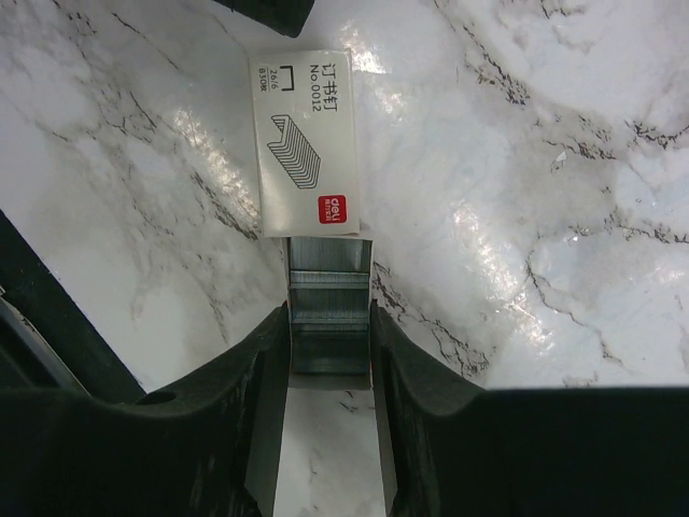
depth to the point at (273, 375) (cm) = 11.0
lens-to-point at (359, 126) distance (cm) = 14.0
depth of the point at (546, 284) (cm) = 15.0
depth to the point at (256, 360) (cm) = 9.6
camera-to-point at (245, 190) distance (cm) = 14.6
